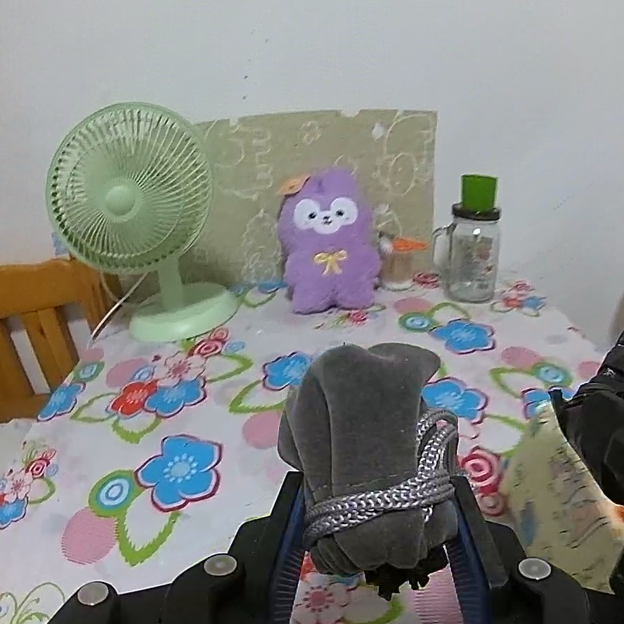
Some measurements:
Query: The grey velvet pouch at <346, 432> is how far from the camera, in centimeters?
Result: Close to 9 cm.
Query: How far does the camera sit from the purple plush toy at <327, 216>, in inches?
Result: It's roughly 23 in from the lens.
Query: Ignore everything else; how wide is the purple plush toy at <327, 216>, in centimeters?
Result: 13 cm, roughly.
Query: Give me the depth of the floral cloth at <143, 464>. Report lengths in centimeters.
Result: 36 cm, roughly.
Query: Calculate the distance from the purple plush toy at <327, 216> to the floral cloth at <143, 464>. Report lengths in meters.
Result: They're about 0.41 m apart.
